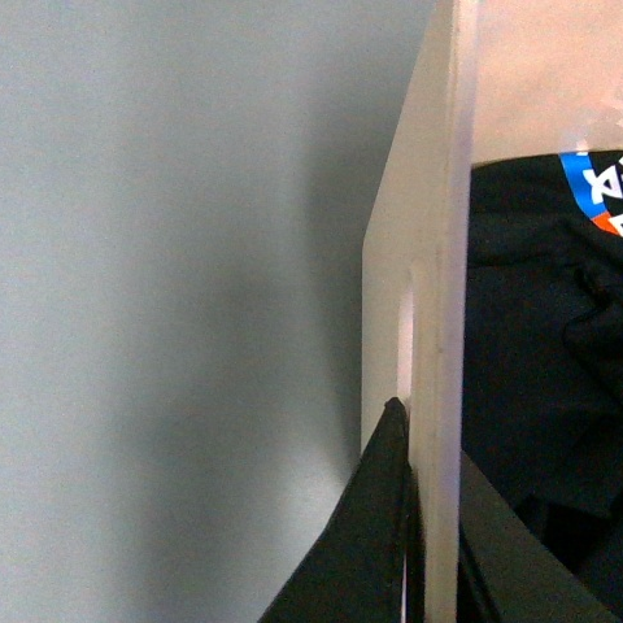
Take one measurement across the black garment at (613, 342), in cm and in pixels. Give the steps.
Actual span ≈ 18.7 cm
Edge pixels: (613, 152), (613, 545)
Span in the image = 545 − 152 = 393 px
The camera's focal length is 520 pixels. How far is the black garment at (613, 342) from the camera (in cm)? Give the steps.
Depth = focal length × actual span ÷ span in the image = 520 × 18.7 ÷ 393 = 24.7 cm
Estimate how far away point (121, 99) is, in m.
0.288
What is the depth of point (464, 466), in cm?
7.8
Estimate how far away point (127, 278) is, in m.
0.282
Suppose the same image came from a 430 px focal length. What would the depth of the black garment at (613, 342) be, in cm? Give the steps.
Depth = focal length × actual span ÷ span in the image = 430 × 18.7 ÷ 393 = 20.5 cm
